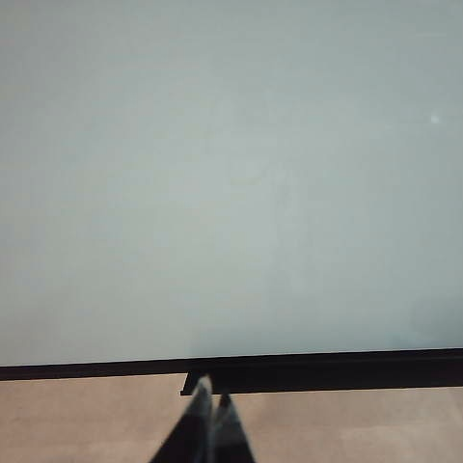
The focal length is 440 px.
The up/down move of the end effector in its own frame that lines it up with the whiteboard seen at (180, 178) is 7.8 cm down.
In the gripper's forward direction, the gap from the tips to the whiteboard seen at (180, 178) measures 32.6 cm.
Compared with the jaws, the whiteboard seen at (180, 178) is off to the left.
